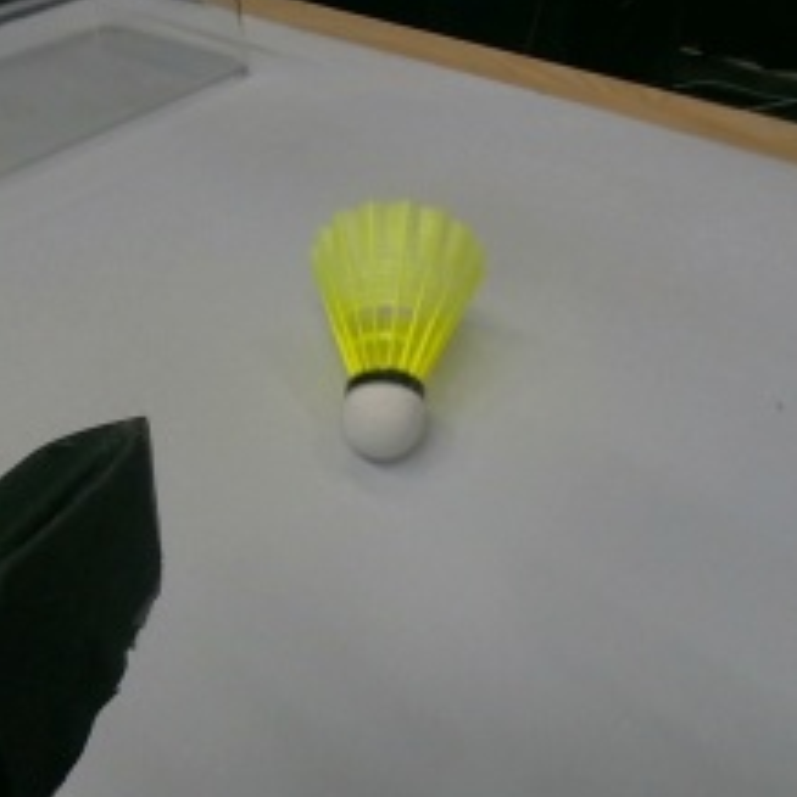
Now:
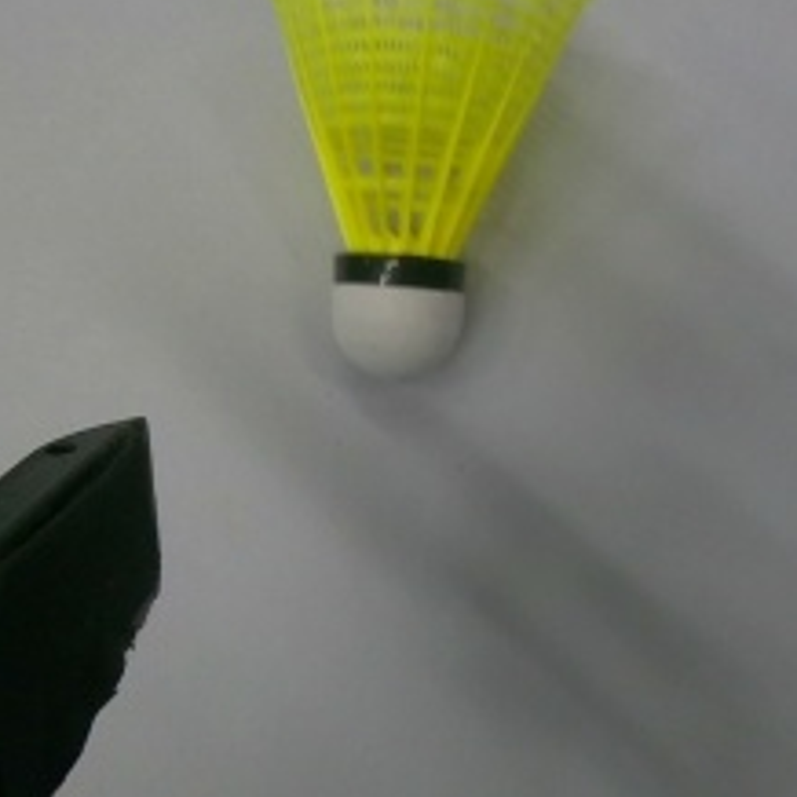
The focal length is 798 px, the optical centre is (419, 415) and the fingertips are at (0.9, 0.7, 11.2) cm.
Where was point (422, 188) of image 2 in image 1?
[399, 335]
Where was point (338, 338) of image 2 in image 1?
[347, 432]
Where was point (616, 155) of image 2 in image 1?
[508, 364]
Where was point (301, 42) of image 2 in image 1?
[333, 273]
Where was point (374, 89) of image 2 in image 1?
[374, 288]
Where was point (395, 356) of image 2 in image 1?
[386, 437]
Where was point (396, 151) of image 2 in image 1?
[386, 318]
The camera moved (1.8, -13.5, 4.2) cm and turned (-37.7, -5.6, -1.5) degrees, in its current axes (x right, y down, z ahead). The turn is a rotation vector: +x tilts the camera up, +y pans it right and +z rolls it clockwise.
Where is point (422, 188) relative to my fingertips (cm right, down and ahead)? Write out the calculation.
Same point in image 1: (399, 335)
Lens distortion: small
Corrected for the turn = (399, 335) rotated by (37.7, 5.6, 1.5) degrees = (499, -342)
Disparity in y = -342 - 188 = -530 px
Pixels from centre = -342 - 415 = -757 px
Depth = (focal length × move down - pixels from centre × move ahead) / disparity = (798 × (-13.5) - (-757) × 4.2) / (-530) = (-10773 - (-3179.4)) / (-530) = -7593.6 / (-530) = 14.3 cm
Right of the camera = (x - centre x) × depth / focal length = (422 - 419) × 14.3 / 798 = 0.1 cm
Down from the camera = (y - centre y) × depth / focal length = (188 - 415) × 14.3 / 798 = -4.1 cm
Offset = (right, down, depth) - fingertips = (0.1, -4.1, 14.3) - (0.9, 0.7, 11.2) = (-0.8, -4.8, 3.1) cm
Is that point where the fingertips would close? no
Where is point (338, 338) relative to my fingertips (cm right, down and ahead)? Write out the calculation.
Same point in image 1: (347, 432)
Lens distortion: small
Corrected for the turn = (347, 432) rotated by (37.7, 5.6, 1.5) degrees = (428, -175)
Disparity in y = -175 - 338 = -513 px
Pixels from centre = -175 - 415 = -590 px
Depth = (focal length × move down - pixels from centre × move ahead) / disparity = (798 × (-13.5) - (-590) × 4.2) / (-513) = (-10773 - (-2478)) / (-513) = -8295 / (-513) = 16.2 cm
Right of the camera = (x - centre x) × depth / focal length = (338 - 419) × 16.2 / 798 = -1.6 cm
Down from the camera = (y - centre y) × depth / focal length = (338 - 415) × 16.2 / 798 = -1.6 cm
Offset = (right, down, depth) - fingertips = (-1.6, -1.6, 16.2) - (0.9, 0.7, 11.2) = (-2.5, -2.3, 5.0) cm
Is that point where the fingertips would close? no
